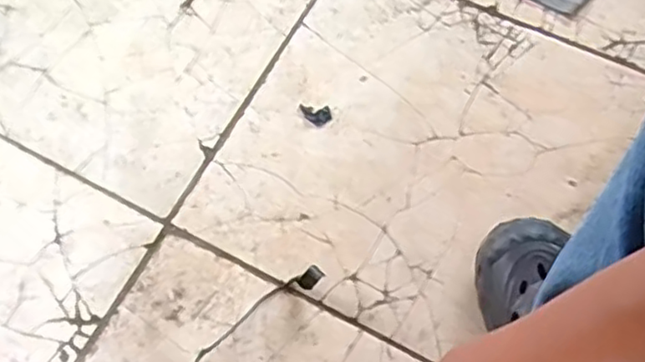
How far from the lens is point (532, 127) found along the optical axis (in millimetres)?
724

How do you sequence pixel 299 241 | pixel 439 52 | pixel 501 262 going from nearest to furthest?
pixel 501 262 < pixel 299 241 < pixel 439 52

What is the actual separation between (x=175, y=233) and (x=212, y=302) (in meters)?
0.09

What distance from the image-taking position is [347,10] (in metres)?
0.79

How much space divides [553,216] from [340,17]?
12.97 inches

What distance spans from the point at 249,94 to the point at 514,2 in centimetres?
32.8

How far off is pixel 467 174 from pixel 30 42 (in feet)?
1.72

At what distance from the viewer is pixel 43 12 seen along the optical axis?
2.623ft

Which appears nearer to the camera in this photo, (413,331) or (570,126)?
(413,331)

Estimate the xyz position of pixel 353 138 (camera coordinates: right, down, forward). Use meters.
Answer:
(0.034, -0.047, 0.732)

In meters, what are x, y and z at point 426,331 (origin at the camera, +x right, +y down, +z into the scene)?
(0.101, 0.147, 0.651)

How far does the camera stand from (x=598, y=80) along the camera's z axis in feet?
2.44

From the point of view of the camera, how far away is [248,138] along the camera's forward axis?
73.6 cm

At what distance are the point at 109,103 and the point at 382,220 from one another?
337mm

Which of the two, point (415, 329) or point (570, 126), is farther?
point (570, 126)

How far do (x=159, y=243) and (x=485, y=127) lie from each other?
0.37m

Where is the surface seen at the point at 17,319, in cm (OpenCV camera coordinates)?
(-30.6, 13.9, 67.1)

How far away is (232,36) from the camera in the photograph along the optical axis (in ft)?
2.57

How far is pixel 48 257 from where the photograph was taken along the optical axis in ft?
2.28

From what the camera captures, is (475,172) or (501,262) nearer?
(501,262)

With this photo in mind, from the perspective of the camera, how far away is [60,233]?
702mm

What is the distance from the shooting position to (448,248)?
67.8 cm

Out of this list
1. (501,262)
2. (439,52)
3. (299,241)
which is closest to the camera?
(501,262)
